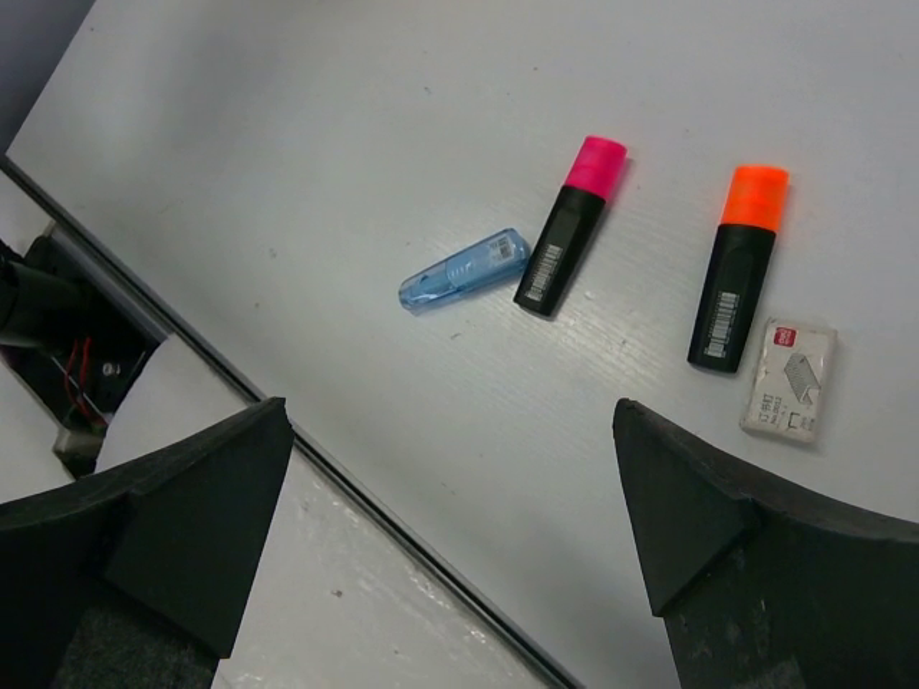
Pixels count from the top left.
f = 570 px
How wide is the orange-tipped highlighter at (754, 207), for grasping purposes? To fit around the orange-tipped highlighter at (754, 207), the fingers should spread 2.6 centimeters.
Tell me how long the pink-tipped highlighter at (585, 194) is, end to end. Taking its longest dimension, the pink-tipped highlighter at (585, 194) measures about 10.4 centimeters.
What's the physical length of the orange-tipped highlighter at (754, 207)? The actual length of the orange-tipped highlighter at (754, 207) is close to 10.4 centimeters.
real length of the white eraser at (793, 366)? In the real world, the longest dimension of the white eraser at (793, 366) is about 5.2 centimeters.
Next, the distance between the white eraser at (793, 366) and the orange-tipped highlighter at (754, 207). From the white eraser at (793, 366) to the orange-tipped highlighter at (754, 207) it is 8.1 centimeters.
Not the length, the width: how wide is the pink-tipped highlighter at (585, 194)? The true width of the pink-tipped highlighter at (585, 194) is 2.6 centimeters.
